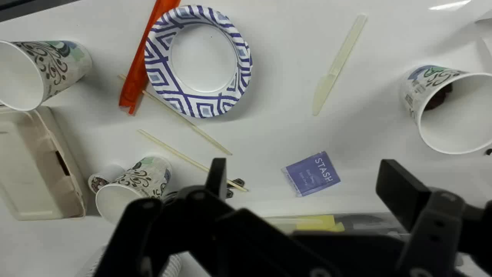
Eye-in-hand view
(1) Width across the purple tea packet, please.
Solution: 75 mm
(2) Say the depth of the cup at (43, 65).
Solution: 350 mm
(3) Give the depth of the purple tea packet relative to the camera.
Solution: 472 mm
